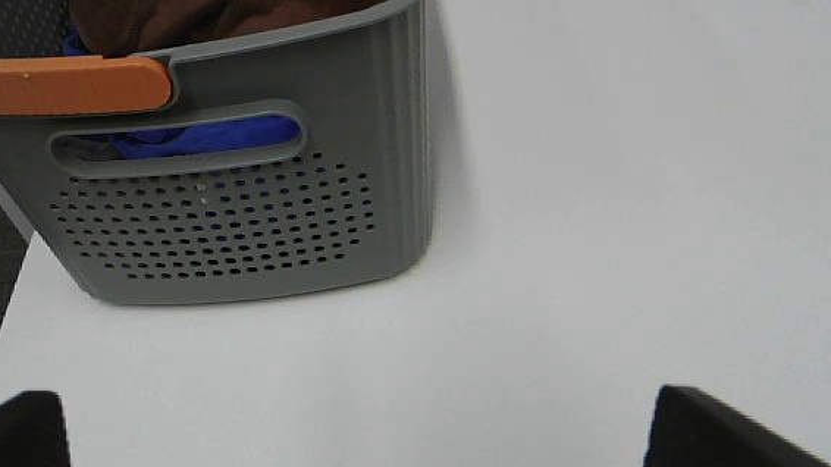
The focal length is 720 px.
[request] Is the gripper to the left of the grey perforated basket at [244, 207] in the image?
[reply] no
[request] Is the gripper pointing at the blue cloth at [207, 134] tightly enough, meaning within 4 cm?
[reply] no
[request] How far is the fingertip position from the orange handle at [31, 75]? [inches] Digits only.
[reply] 9.9
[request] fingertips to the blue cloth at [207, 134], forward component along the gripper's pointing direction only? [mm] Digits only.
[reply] 245
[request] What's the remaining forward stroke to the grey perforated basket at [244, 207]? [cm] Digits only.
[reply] 26.3
